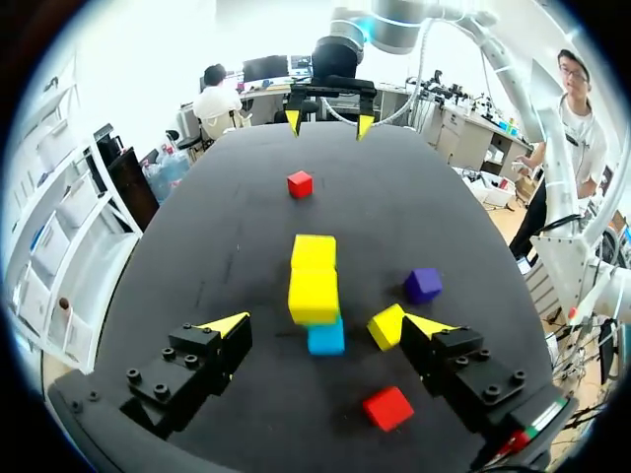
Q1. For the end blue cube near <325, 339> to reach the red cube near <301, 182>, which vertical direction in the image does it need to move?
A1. up

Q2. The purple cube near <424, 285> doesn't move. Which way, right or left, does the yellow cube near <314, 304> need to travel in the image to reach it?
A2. right

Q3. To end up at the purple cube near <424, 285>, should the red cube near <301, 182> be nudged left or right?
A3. right

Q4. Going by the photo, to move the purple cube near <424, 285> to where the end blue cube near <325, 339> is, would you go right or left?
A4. left

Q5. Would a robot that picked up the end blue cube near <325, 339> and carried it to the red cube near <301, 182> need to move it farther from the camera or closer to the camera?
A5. farther

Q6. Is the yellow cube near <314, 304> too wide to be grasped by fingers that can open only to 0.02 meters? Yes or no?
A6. yes

